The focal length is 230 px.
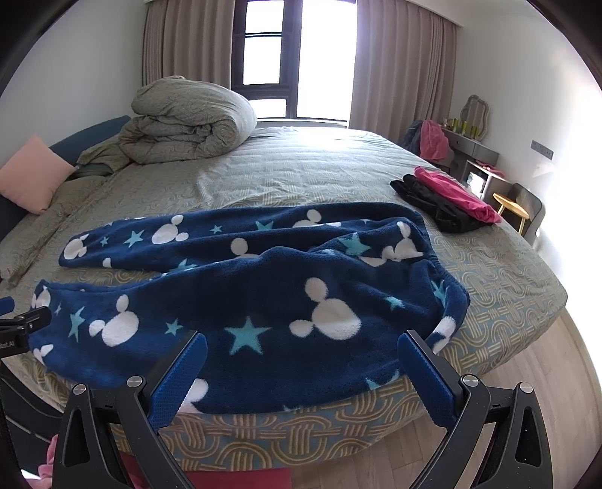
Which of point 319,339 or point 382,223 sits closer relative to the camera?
point 319,339

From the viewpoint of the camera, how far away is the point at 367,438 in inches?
8.23

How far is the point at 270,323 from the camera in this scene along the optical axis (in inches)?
10.33

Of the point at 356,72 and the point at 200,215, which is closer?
the point at 200,215

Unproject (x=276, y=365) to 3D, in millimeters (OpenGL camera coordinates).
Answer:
(-26, -103, -219)

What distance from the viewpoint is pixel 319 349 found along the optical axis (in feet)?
0.77

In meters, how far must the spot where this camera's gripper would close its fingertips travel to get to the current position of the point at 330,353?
0.12

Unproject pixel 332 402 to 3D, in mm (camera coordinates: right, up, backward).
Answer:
(30, -140, -205)

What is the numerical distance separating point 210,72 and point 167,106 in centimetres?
144.4

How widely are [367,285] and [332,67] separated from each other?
96.60 inches

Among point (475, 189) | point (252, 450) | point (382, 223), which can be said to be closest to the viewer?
point (252, 450)

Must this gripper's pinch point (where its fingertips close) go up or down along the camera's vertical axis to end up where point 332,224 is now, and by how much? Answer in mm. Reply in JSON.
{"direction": "up", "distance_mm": 105}

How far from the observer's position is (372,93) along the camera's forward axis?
5.531 feet

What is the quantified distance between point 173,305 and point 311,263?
0.19 m

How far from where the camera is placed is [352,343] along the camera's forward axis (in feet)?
0.79

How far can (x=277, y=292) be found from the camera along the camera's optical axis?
27.7 cm

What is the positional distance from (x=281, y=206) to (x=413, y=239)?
11.89 inches

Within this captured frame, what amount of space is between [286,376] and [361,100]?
2.32 metres

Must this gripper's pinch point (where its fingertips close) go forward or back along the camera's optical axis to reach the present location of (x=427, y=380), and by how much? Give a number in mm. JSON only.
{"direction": "back", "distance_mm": 50}

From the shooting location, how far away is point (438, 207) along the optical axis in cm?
48.5

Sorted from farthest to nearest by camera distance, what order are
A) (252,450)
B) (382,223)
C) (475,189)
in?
1. (475,189)
2. (382,223)
3. (252,450)

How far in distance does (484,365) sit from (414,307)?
0.15 metres

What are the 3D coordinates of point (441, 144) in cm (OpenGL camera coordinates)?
(133.4, 114.4, -173.1)

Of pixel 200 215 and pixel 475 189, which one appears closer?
pixel 200 215

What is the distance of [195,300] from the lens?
27.0 centimetres

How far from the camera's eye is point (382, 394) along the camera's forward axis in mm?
211

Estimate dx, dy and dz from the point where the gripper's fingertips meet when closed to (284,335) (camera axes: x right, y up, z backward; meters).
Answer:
(-0.021, -0.042, -0.117)
